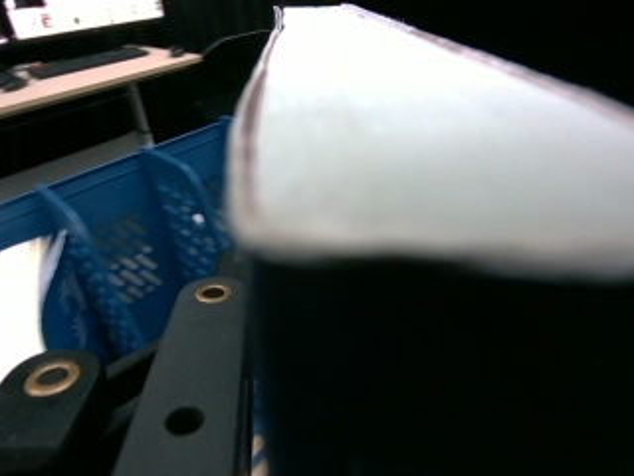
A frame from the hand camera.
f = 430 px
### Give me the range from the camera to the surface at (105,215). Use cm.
33.3

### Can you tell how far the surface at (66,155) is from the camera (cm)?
178.2

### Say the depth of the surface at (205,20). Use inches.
93.3

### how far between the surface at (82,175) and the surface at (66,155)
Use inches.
69.1

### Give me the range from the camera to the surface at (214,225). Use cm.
31.0

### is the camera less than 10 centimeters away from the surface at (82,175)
No.

